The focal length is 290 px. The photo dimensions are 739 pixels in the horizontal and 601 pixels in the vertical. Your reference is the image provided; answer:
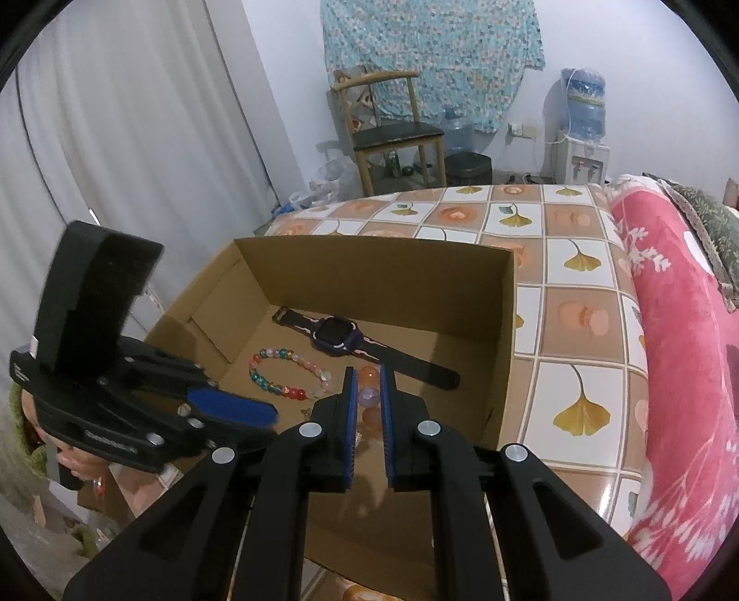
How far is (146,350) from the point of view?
0.156m

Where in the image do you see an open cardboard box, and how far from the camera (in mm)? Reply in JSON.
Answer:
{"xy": [383, 277], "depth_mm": 258}

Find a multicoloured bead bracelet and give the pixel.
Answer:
(290, 393)

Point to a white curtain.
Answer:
[115,162]

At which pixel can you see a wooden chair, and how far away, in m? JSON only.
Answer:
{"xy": [393, 134], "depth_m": 1.106}

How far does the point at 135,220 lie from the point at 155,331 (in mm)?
1145

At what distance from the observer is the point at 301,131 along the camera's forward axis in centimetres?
138.6

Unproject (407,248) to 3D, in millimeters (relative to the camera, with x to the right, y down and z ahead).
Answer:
(33, -47, 224)

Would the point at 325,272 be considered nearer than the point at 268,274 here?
Yes

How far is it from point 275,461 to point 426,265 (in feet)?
0.638

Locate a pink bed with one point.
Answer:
(679, 351)

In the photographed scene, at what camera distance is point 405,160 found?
1637mm

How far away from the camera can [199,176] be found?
1144mm

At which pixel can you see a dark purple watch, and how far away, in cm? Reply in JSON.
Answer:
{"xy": [334, 334], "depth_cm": 29.5}

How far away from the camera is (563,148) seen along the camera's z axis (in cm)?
105.6

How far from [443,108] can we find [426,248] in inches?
63.68

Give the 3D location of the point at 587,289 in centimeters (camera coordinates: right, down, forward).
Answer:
(24.7, -1.9, 24.7)

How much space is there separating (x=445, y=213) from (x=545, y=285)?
226mm

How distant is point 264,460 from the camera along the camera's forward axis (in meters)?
0.065

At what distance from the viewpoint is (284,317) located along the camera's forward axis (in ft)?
1.139

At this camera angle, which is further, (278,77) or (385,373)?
(278,77)

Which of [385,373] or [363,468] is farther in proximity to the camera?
[363,468]

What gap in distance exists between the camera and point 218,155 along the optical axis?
120.6cm
